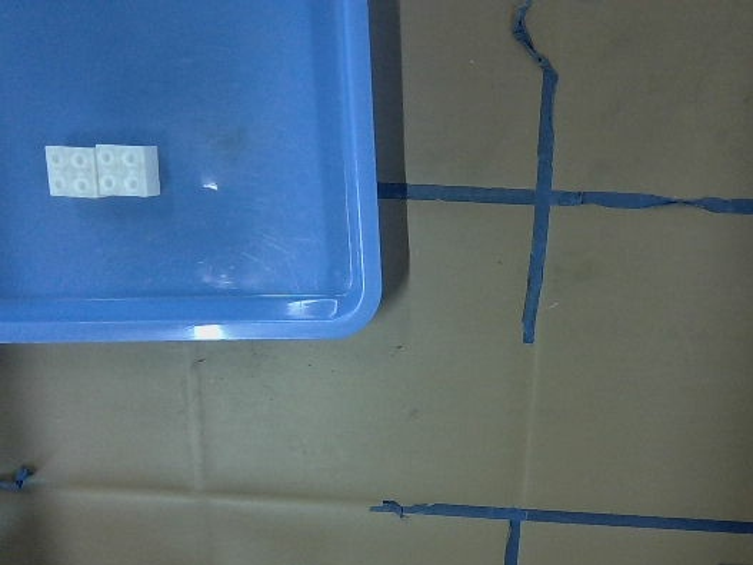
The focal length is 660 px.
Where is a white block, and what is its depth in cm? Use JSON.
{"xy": [72, 165], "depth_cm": 43.3}
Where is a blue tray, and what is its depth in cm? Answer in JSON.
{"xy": [255, 243], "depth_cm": 46.3}
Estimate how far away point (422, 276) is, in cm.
46.5
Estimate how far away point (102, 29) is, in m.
0.427
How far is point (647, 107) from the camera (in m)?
0.426
